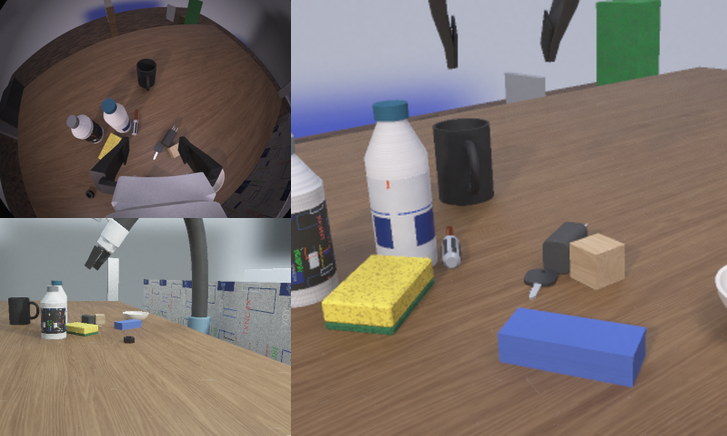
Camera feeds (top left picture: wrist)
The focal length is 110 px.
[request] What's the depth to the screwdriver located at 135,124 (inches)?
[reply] I'd estimate 12.9 inches.
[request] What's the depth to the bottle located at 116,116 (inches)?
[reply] I'd estimate 8.9 inches.
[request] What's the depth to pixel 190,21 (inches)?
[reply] I'd estimate 66.1 inches.
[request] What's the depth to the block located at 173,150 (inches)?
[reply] I'd estimate 11.0 inches.
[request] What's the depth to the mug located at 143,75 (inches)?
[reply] I'd estimate 13.3 inches.
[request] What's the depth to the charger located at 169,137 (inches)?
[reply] I'd estimate 11.6 inches.
